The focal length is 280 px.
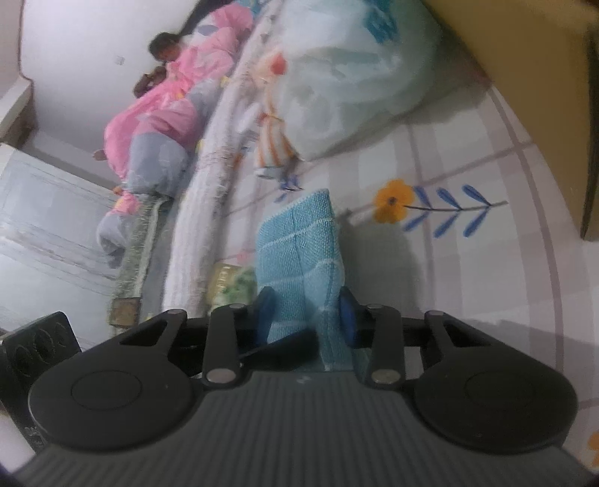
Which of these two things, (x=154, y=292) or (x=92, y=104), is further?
(x=92, y=104)

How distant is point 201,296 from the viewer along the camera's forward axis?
0.352 metres

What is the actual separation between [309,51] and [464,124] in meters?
0.124

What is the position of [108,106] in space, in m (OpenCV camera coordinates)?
(-2.109, -1.308, 2.213)

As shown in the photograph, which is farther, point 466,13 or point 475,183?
point 475,183

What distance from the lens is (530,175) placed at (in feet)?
0.401

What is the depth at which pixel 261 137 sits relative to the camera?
318 millimetres

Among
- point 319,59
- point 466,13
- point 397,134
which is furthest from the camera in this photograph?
point 397,134

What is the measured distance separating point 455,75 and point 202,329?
0.244 meters

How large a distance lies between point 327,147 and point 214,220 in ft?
0.748

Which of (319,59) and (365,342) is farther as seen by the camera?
(319,59)

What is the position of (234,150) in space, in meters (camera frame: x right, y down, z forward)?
(-0.129, -0.141, 0.474)

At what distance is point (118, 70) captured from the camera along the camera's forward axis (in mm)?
1836

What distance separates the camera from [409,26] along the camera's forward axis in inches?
5.86

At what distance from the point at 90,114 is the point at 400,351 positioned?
3.554 meters

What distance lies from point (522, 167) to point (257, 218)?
292 mm

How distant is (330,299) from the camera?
0.134m

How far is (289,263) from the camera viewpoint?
162mm

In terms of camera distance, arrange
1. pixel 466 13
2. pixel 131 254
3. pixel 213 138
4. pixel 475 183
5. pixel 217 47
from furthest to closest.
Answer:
pixel 217 47
pixel 131 254
pixel 213 138
pixel 475 183
pixel 466 13

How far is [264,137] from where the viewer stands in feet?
1.033

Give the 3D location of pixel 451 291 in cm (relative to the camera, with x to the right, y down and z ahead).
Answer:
(8.3, 3.6, 14.5)

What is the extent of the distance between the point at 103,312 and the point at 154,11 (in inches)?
104.24

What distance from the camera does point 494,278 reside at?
126 mm
